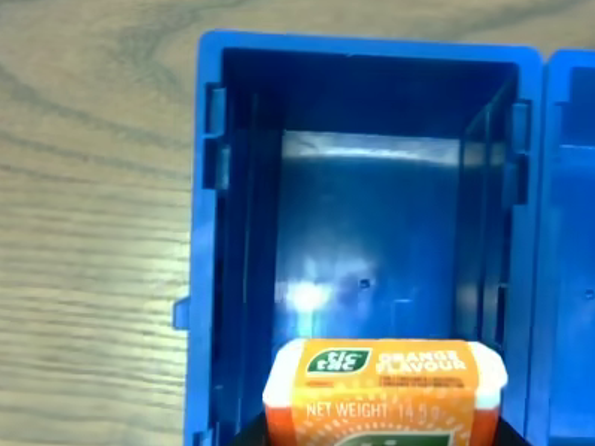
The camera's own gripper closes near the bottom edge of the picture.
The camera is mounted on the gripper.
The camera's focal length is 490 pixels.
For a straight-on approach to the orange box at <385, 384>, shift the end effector 0.3 cm to the right and 2.2 cm up.
